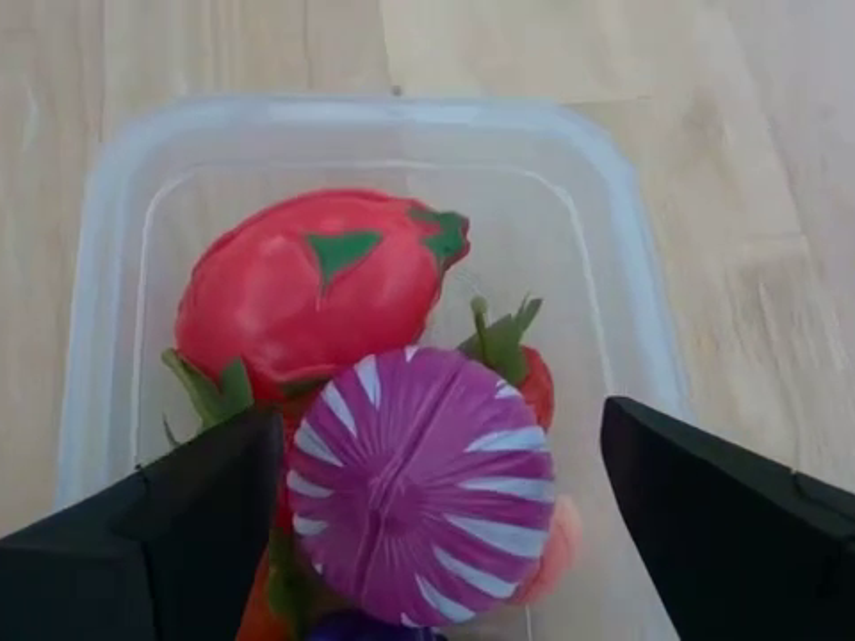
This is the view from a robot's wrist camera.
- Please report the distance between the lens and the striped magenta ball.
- Approximately 10.3 cm
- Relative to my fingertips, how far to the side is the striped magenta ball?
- 0.4 cm left
